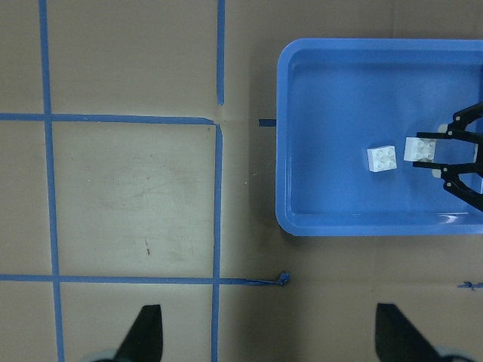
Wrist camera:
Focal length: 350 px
fingertip-to-block at (381, 157) lateral offset: Right 17.8 centimeters.
Vertical direction from the gripper axis to the block at (381, 157) in wrist view: Up.
the block at (381, 157) along-axis offset from the jaw tips: 33.9 centimeters.
